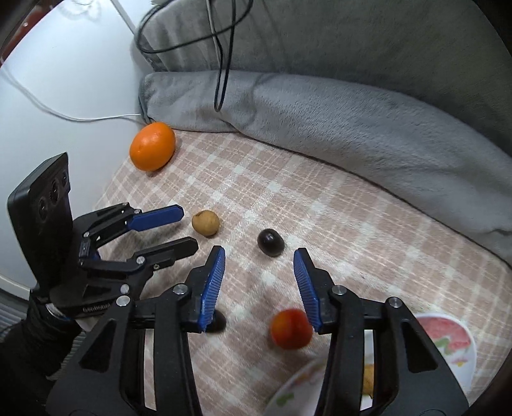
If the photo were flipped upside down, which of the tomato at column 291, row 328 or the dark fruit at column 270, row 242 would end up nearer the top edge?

the tomato

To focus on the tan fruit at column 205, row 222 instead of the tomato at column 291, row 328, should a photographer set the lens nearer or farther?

farther

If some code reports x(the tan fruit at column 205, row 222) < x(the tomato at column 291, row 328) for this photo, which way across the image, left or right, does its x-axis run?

right

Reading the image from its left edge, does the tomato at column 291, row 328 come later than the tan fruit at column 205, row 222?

yes

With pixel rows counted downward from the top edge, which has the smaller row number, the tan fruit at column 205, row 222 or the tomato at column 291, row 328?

the tan fruit

